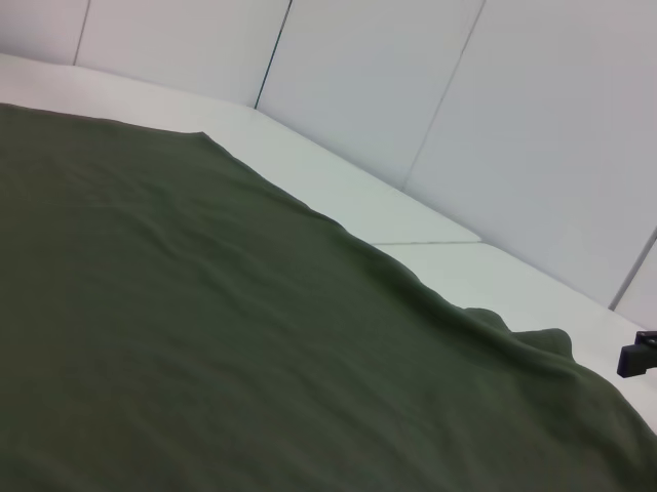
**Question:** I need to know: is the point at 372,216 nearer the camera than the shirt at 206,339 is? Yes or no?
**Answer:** No.

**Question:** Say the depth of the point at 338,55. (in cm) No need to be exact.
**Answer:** Around 114 cm.

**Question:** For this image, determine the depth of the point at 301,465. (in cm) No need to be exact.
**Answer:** 31 cm, roughly.

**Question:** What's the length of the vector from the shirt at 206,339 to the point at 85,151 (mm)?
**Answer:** Close to 317 mm.

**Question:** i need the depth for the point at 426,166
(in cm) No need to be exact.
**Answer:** Roughly 104 cm.

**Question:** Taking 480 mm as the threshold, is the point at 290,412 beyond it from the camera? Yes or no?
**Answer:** No.

